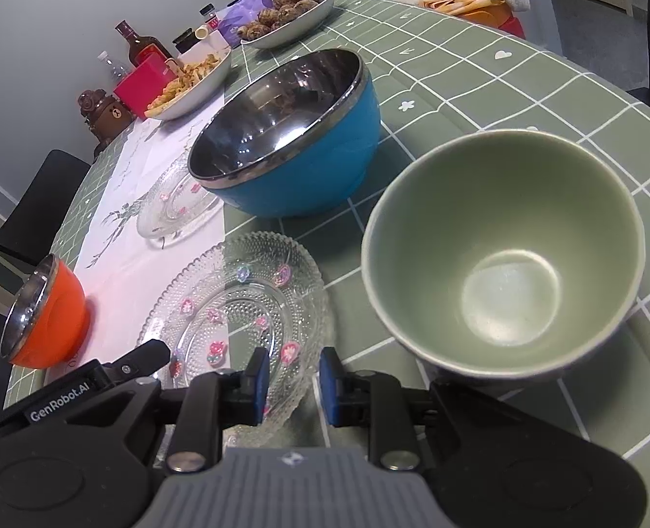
What depth would a depth sensor at the camera report for pixel <544, 293>?
A) 5.4 inches
B) 2.0 inches
C) 1.2 inches
D) 3.3 inches
A
How distant is pixel <442, 278> from pixel <544, 293>?
A) 1.9 inches
B) 3.1 inches
A
What is the direct line distance between pixel <602, 334> and pixel <461, 405>?
A) 0.8 inches
B) 0.4 inches
C) 1.7 inches
D) 3.5 inches
C
Checking: how far is pixel <581, 280> from my camera right now?
A) 4.7 inches
B) 9.1 inches
A
So how far away from us is pixel <602, 334> in this picture?
A) 1.6 inches
B) 5.4 inches
C) 2.9 inches
C
Tell me the distance from the viewpoint to pixel <442, 278>.
A) 16.8 inches
B) 5.9 inches
C) 10.0 inches
B
If I'm looking through this camera, how far away is pixel <461, 405>?
A) 3.0 inches
B) 1.5 inches
C) 4.2 inches
D) 2.1 inches
A
